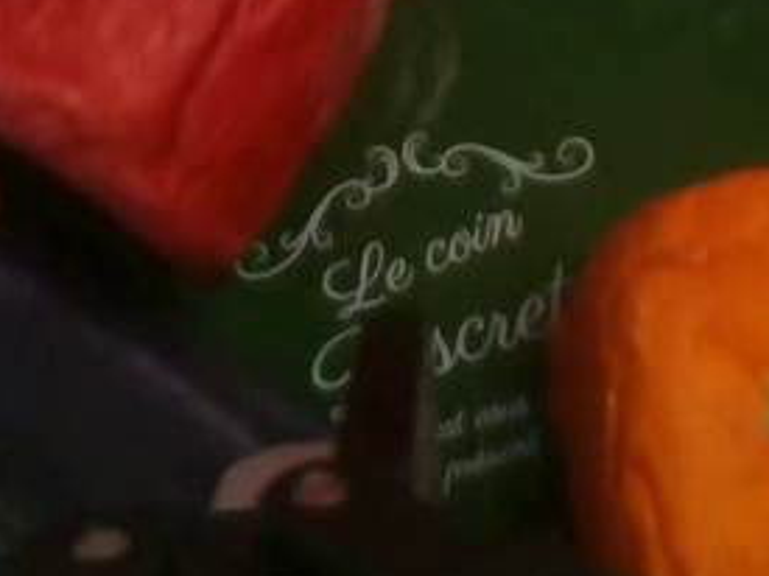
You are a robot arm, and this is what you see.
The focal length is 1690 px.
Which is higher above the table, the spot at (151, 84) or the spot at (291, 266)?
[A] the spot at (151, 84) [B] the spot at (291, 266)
[A]

